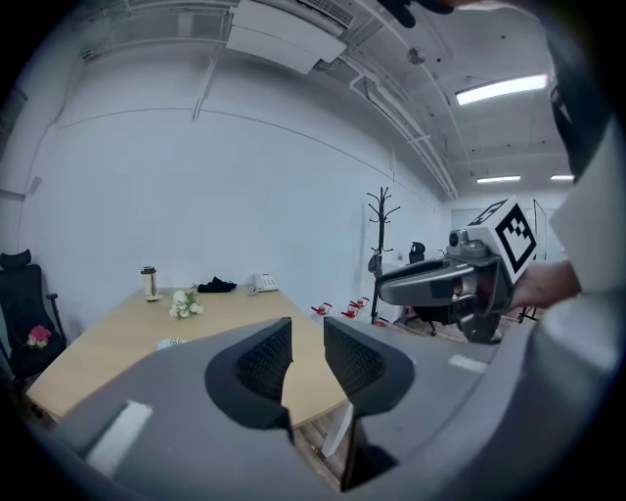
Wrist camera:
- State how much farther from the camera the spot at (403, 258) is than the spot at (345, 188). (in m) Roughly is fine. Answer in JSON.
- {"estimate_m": 0.3}
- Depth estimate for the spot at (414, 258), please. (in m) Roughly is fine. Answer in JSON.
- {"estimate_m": 1.9}
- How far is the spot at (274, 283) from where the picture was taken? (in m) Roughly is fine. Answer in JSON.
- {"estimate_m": 1.1}
